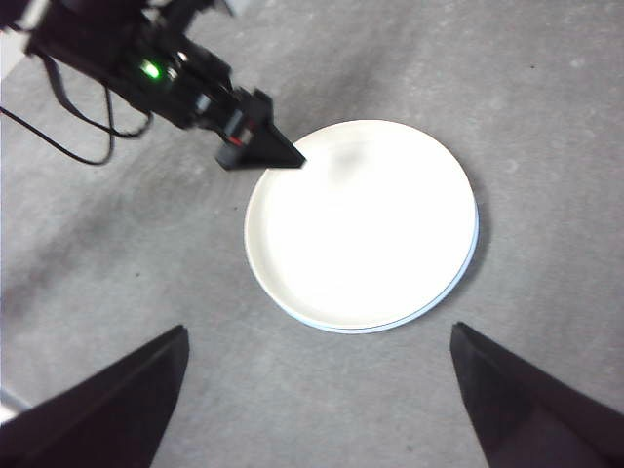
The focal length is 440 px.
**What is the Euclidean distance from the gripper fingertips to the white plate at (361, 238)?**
28.7cm

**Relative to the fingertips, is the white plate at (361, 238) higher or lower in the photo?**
higher

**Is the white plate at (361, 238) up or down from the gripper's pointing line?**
down

